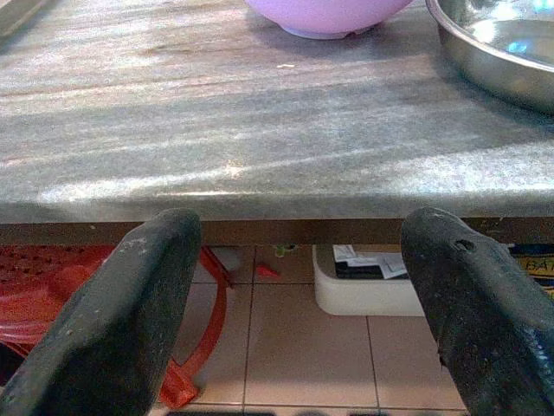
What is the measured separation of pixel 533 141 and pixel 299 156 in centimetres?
10.4

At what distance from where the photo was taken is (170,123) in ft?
0.574

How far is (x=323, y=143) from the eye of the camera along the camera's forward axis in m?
0.159

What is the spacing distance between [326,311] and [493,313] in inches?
32.56

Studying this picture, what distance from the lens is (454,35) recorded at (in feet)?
0.535

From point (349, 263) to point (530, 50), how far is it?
0.552 m

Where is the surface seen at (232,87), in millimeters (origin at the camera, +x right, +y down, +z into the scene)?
(-26, -66, 190)

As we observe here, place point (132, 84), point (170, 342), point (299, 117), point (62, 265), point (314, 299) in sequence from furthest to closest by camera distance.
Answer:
point (314, 299) → point (62, 265) → point (132, 84) → point (299, 117) → point (170, 342)

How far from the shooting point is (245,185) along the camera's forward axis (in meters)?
0.148

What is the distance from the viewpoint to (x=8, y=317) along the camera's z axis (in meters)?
0.436

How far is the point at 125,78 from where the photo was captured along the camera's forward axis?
0.202 m

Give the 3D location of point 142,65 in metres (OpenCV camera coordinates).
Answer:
(-0.083, -0.086, 0.210)

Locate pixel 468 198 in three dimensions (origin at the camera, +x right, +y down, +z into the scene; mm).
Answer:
(78, -4, 144)

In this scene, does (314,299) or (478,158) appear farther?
(314,299)

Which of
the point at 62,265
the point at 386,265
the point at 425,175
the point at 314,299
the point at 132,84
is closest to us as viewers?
the point at 425,175

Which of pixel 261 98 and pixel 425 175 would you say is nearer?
pixel 425 175

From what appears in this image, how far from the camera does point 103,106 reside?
7.37 inches

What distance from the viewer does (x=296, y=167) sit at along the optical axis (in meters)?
0.152

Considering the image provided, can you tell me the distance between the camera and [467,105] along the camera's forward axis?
6.69 inches

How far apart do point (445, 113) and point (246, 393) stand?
77.4 cm

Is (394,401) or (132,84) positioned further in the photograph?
(394,401)

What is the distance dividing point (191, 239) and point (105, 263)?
0.027 m

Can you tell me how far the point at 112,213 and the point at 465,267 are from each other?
0.141 meters
